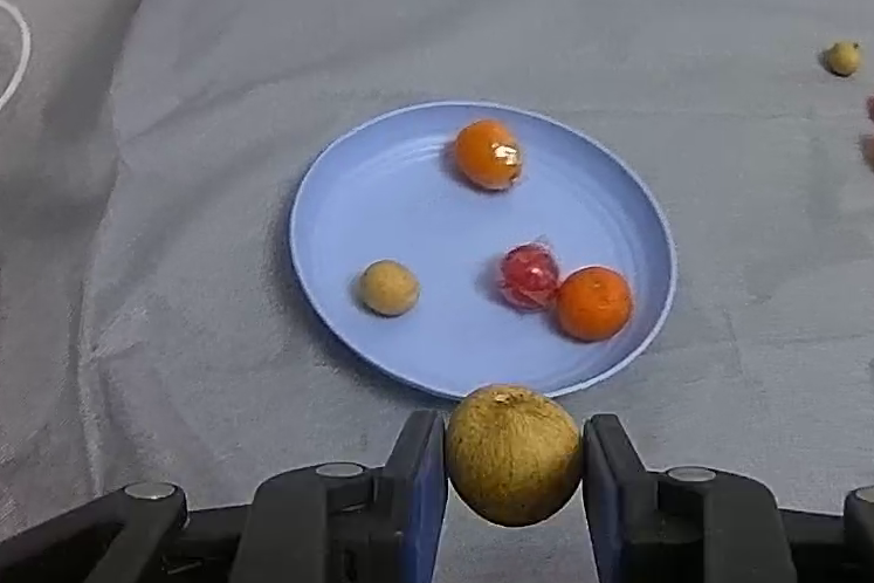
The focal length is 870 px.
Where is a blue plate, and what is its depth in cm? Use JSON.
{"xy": [357, 204], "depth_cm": 46.6}
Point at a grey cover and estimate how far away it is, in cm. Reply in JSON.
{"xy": [778, 286], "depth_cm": 48.0}
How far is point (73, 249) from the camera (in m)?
0.388
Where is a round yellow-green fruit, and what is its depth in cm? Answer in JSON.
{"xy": [511, 454], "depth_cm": 13.0}
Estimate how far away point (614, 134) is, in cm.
55.0
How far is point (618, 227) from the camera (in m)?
0.483
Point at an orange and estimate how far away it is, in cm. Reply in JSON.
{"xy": [487, 153], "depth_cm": 48.3}
